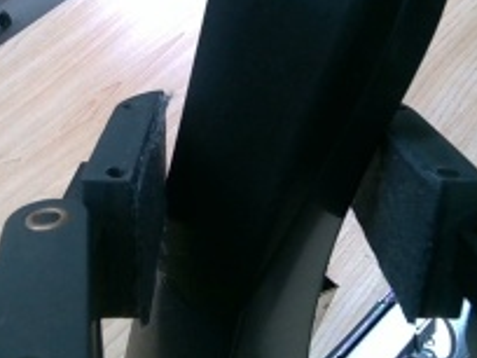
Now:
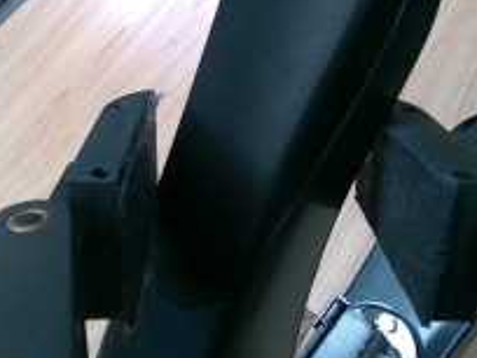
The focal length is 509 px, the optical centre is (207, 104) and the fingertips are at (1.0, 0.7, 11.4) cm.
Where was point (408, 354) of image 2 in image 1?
[443, 345]
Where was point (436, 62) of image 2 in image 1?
out of view
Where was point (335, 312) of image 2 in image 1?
[382, 309]
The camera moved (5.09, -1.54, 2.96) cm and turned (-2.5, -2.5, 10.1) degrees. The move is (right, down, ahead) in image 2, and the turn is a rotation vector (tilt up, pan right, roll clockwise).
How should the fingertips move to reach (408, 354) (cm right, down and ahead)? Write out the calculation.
Same point in image 1: (443, 345)
Lens distortion: small
Without the rotation = (443, 345) rotated by (2.5, 2.5, -10.1) degrees = (503, 277)
Parallax in x = 503 − 408 = 95 px
Pixels from centre = 503 − 207 = 296 px
Depth = (focal length × move right − pixels from centre × move ahead) ÷ parallax = (509 × 5.09 − 296 × 2.96) ÷ 95 = (2590.81 − 876.16) ÷ 95 = 1714.65 ÷ 95 = 18.0 cm
Right of the camera = (x − centre x) × depth ÷ focal length = (408 − 207) × 18.0 ÷ 509 = 7.1 cm
Down from the camera = (y − centre y) × depth ÷ focal length = (354 − 104) × 18.0 ÷ 509 = 8.8 cm
From the fingertips = (right, down, depth) − fingertips = (7.1, 8.8, 18.0) − (1.0, 0.7, 11.4) = (6.1, 8.1, 6.6) cm
Would the fingertips close on that exact spot? no
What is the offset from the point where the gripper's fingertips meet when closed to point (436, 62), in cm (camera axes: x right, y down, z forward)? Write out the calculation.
Same point in image 1: out of view, so can't triangulate
Depth by eye ≈ 25.3 cm
Right of the camera = (x − centre x) × depth ÷ focal length = (436 − 207) × 25.3 ÷ 509 = 11.4 cm
Down from the camera = (y − centre y) × depth ÷ focal length = (62 − 104) × 25.3 ÷ 509 = -2.1 cm
From the fingertips = (right, down, depth) − fingertips = (11.4, -2.1, 25.3) − (1.0, 0.7, 11.4) = (10.4, -2.8, 13.9) cm
Would the fingertips close on that exact spot? no
